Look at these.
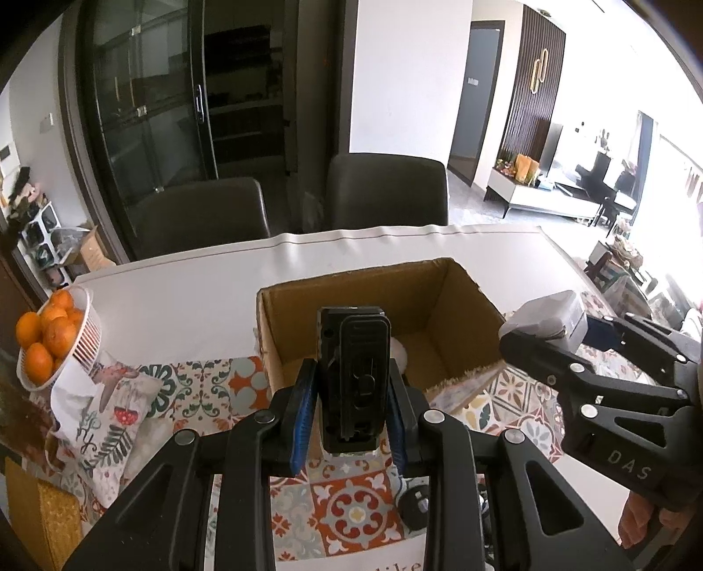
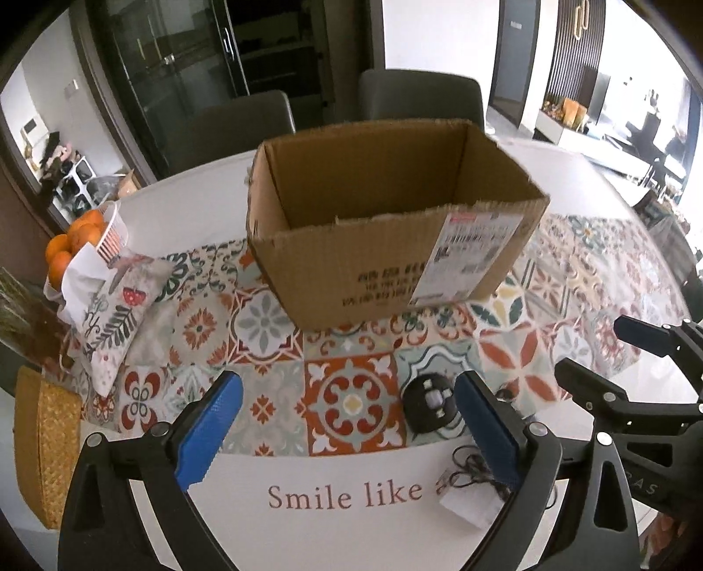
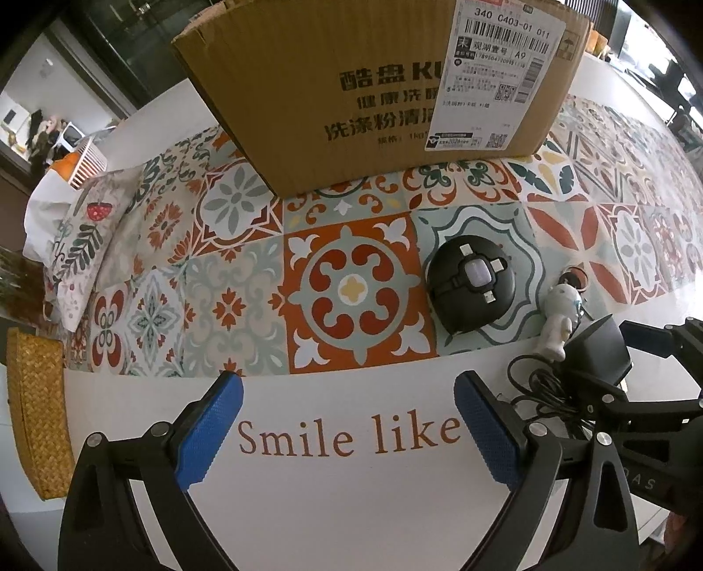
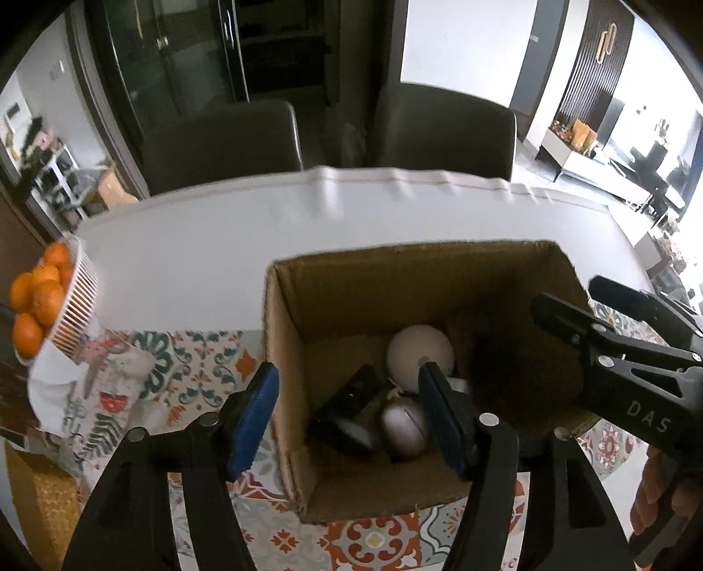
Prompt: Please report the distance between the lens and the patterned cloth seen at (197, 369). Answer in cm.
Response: 27.5 cm

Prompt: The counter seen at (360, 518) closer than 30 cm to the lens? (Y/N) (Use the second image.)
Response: Y

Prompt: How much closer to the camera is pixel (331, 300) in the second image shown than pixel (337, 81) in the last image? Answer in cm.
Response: 84.0 cm

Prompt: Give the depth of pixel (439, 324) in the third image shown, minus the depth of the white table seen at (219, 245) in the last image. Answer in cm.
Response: -20.3 cm

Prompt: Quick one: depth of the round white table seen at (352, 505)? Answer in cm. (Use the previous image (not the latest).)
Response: 13.8 cm

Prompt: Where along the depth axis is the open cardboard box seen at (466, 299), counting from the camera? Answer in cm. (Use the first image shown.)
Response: 30.1 cm

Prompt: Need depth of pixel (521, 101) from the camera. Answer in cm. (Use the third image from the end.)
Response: 181.5 cm

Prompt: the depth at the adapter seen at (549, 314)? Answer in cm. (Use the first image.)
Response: 10.7 cm

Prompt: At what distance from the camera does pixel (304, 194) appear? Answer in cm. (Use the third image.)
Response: 20.0 cm

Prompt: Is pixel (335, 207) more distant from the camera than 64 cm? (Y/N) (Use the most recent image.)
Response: N

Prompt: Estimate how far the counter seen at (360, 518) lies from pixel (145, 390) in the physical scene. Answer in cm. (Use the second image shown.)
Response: 30.0 cm

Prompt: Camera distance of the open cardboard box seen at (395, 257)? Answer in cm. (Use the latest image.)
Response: 16.9 cm

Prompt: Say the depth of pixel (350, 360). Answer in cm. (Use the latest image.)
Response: 27.6 cm

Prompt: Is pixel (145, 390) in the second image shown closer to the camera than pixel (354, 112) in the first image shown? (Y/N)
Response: Y

